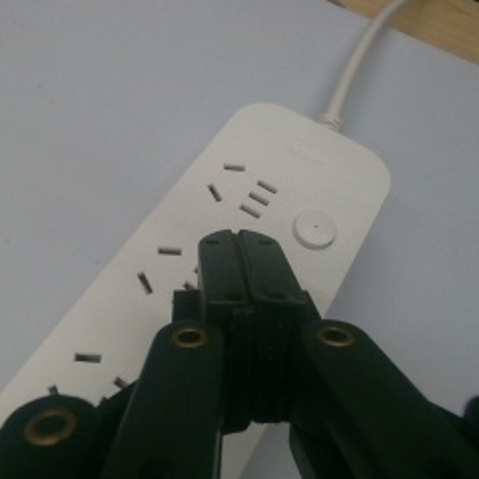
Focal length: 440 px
With sorted(objs, key=lambda o: -o.x), would the round button at pixel (316, 228) appear before or after a detection at the image's centre column?
[a] after [b] before
[b]
If the camera turned toward the round button at pixel (316, 228) and badly overshot, from which edge of the view would the round button at pixel (316, 228) leave, left or right?
[a] right [b] left
[b]
